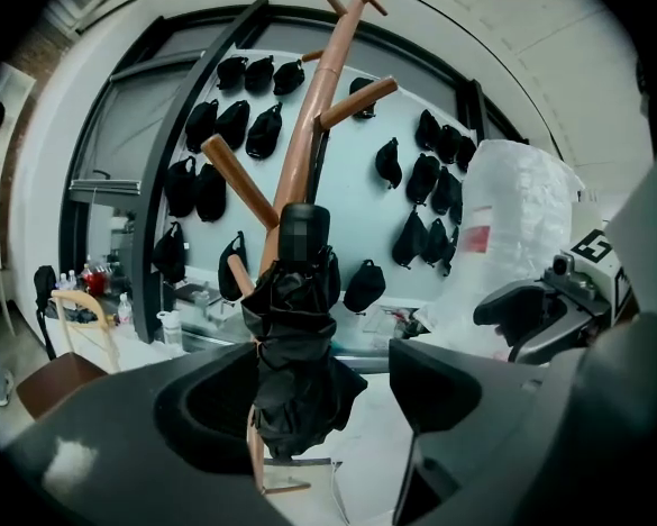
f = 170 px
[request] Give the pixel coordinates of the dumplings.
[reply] No dumplings in view, so I can't say.
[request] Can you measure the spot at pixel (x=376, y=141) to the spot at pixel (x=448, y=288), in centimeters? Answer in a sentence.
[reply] Measured point to point, the spot at pixel (x=376, y=141) and the spot at pixel (x=448, y=288) are 75.1 cm apart.
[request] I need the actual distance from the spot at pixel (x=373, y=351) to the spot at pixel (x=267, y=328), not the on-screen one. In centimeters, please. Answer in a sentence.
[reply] The 3D distance between the spot at pixel (x=373, y=351) and the spot at pixel (x=267, y=328) comes to 103.1 cm.
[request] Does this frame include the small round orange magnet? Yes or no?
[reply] No
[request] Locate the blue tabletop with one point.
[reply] I'd need a view that shows the blue tabletop, and this one doesn't.
